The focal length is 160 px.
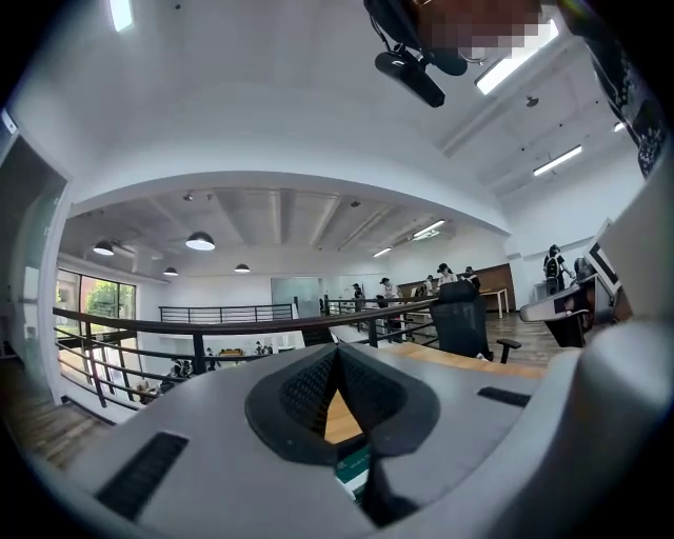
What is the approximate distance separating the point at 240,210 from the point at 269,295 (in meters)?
3.23

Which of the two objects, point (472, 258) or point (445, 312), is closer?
point (445, 312)

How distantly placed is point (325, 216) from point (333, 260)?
7.583 ft

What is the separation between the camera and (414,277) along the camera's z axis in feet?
19.03

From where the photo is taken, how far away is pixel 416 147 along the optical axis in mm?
1992

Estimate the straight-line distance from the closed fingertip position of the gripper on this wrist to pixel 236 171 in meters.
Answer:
1.46

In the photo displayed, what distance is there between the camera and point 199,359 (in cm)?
76.0

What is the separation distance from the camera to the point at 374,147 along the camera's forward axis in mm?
1636

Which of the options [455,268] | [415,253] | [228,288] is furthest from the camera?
[415,253]

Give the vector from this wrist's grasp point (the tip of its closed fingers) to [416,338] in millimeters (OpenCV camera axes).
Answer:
(1689, 1472, 2863)

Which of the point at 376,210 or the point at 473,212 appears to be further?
the point at 376,210

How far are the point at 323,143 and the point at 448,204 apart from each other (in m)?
1.75

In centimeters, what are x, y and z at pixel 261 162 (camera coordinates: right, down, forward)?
(-61.8, -86.6, 111.6)

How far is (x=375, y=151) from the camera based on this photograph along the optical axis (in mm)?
1625

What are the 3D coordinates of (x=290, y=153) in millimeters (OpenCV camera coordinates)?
(-414, -1026, 1230)

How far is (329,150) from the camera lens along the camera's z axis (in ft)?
4.55

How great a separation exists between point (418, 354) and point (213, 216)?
5.22 metres

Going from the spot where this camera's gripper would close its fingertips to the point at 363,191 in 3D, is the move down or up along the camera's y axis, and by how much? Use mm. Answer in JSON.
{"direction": "up", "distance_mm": 802}

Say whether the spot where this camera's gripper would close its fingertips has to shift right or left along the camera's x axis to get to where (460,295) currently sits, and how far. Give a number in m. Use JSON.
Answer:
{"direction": "right", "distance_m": 1.052}

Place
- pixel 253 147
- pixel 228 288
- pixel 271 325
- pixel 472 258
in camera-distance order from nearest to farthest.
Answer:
pixel 271 325, pixel 253 147, pixel 472 258, pixel 228 288

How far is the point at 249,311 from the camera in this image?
17.780 ft

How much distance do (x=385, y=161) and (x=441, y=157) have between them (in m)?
1.62

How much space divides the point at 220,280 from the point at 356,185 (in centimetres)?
597.5

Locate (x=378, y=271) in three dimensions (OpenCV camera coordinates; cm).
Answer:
(183.5, 20.5, 669.4)

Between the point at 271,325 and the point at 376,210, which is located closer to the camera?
the point at 271,325

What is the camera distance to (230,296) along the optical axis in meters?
5.18

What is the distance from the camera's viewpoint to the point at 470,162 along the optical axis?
2346 millimetres
